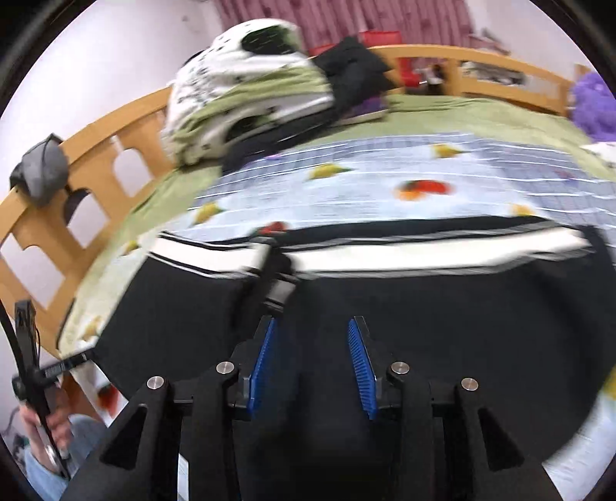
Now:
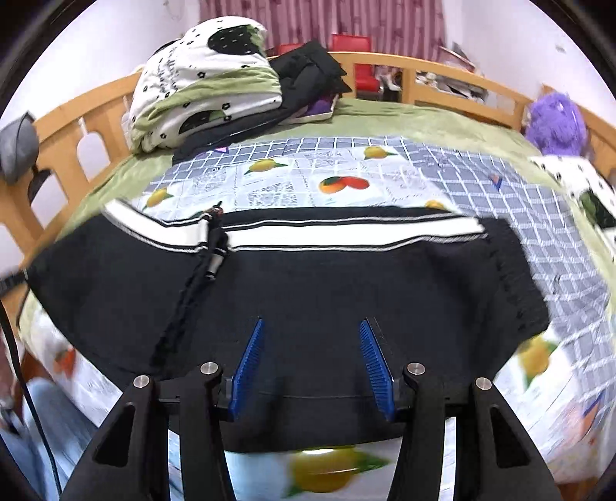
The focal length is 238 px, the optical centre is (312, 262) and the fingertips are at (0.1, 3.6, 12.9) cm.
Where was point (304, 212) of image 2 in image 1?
[391, 227]
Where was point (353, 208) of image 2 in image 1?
[445, 220]
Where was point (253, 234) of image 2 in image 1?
[332, 257]
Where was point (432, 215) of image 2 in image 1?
[534, 225]
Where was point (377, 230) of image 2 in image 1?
[479, 246]
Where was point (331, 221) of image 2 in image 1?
[427, 238]
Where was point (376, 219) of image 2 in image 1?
[475, 233]
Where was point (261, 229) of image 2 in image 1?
[341, 249]
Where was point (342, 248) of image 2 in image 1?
[446, 272]
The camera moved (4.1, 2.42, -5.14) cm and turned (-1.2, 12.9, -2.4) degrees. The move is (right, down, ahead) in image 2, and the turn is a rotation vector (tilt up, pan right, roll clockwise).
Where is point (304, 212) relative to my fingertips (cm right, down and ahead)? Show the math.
Match in image 1: (391, 227)
Lens distortion: too large to triangulate
Estimated depth ≈ 30.9 cm
Right of the camera = (x − centre x) × depth / focal length = (304 − 312) × 30.9 / 238 = -1.0 cm
Down from the camera = (y − centre y) × depth / focal length = (212 − 262) × 30.9 / 238 = -6.5 cm
From the fingertips = (right, down, depth) − fingertips = (-1.0, -6.5, 30.9) − (0.1, 3.6, 12.9) = (-1.1, -10.1, 18.0) cm
Is that point where the fingertips would close? no
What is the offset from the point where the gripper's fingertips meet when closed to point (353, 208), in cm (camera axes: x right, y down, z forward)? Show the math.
Match in image 1: (445, 220)
Lens distortion: too large to triangulate
Estimated depth ≈ 30.6 cm
Right of the camera ≈ 5.3 cm
Down from the camera ≈ -7.1 cm
From the fingertips = (right, down, depth) − fingertips = (5.3, -7.1, 30.6) − (0.1, 3.6, 12.9) = (5.2, -10.7, 17.7) cm
Is that point where the fingertips would close? no
